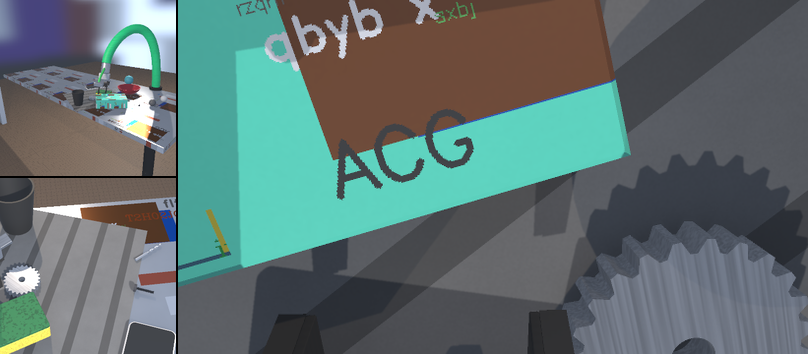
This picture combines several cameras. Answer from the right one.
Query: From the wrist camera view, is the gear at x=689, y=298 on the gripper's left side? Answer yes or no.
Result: no
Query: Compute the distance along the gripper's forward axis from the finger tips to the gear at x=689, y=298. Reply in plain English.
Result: Only counting the approach direction, the gear at x=689, y=298 is forward of the fingertip plane by 12 millimeters.
